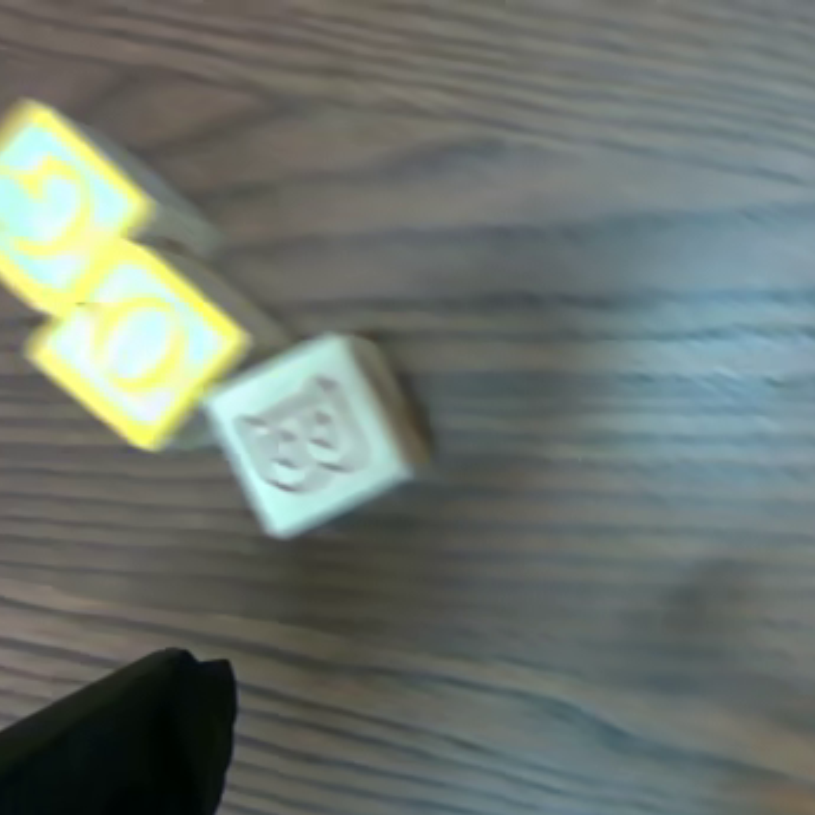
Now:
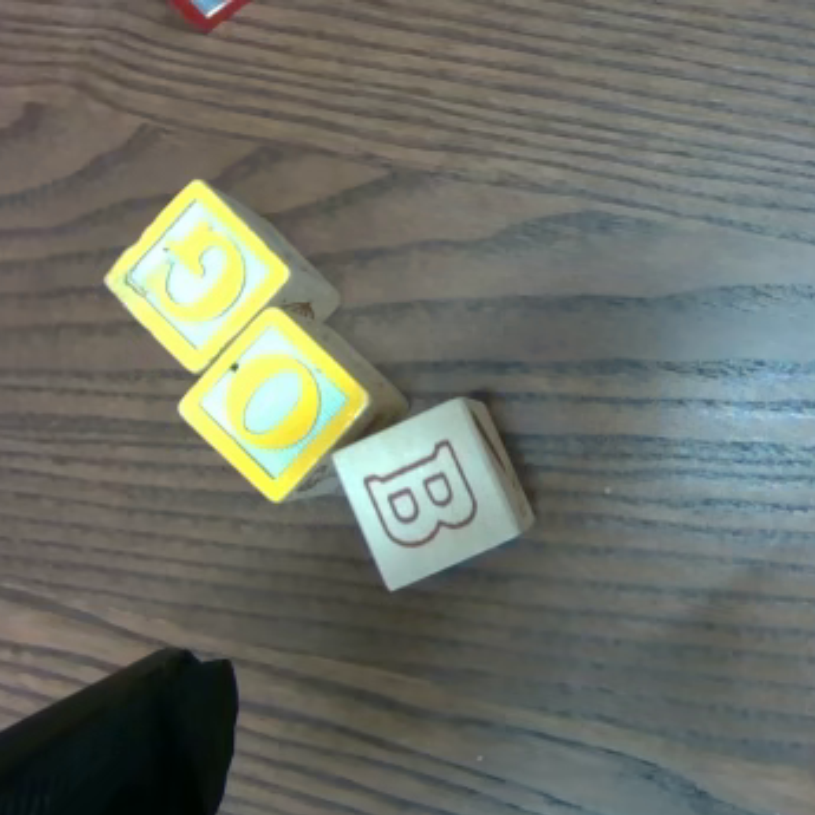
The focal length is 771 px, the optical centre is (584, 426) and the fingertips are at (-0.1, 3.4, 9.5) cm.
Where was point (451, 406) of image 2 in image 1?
[332, 343]
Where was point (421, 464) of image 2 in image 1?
[303, 405]
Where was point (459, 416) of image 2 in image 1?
[341, 354]
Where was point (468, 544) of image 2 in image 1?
[356, 487]
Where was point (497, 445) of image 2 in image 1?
[387, 384]
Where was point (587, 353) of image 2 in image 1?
[483, 287]
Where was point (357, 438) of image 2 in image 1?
[235, 380]
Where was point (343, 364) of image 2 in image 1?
[214, 302]
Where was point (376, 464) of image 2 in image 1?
[256, 407]
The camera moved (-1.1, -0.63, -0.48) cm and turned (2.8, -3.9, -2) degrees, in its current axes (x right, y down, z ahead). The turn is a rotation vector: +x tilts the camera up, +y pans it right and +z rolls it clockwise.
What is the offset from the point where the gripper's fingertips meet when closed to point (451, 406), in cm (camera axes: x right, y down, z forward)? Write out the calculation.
In image 1: (332, 343)
Lens distortion: small
Corrected for the turn = (332, 343) rotated by (-2.8, 3.9, 2) degrees = (392, 375)
Shift in x = 392 - 451 = -59 px
Pixels from centre = 392 - 584 = -192 px
Depth = (focal length * move right - pixels from centre * move ahead) / shift = (771 * (-1.1) - (-192) * (-0.48)) / (-59) = (-848.1 - 92.16) / (-59) = -940.26 / (-59) = 15.9 cm
Right of the camera = (x - centre x) * depth / focal length = (451 - 584) * 15.9 / 771 = -2.7 cm
Down from the camera = (y - centre y) * depth / focal length = (406 - 426) * 15.9 / 771 = -0.4 cm
Offset = (right, down, depth) - fingertips = (-2.7, -0.4, 15.9) - (-0.1, 3.4, 9.5) = (-2.6, -3.8, 6.4) cm
Would the fingertips close on that exact spot? no
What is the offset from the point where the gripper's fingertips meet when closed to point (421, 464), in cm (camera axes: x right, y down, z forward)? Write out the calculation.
In image 1: (303, 405)
Lens distortion: small
Corrected for the turn = (303, 405) rotated by (-2.8, 3.9, 2) degrees = (361, 434)
Shift in x = 361 - 421 = -60 px
Pixels from centre = 361 - 584 = -223 px
Depth = (focal length * move right - pixels from centre * move ahead) / shift = (771 * (-1.1) - (-223) * (-0.48)) / (-60) = (-848.1 - 107.04) / (-60) = -955.14 / (-60) = 15.9 cm
Right of the camera = (x - centre x) * depth / focal length = (421 - 584) * 15.9 / 771 = -3.4 cm
Down from the camera = (y - centre y) * depth / focal length = (464 - 426) * 15.9 / 771 = 0.8 cm
Offset = (right, down, depth) - fingertips = (-3.4, 0.8, 15.9) - (-0.1, 3.4, 9.5) = (-3.3, -2.6, 6.4) cm
Would the fingertips close on that exact spot? no
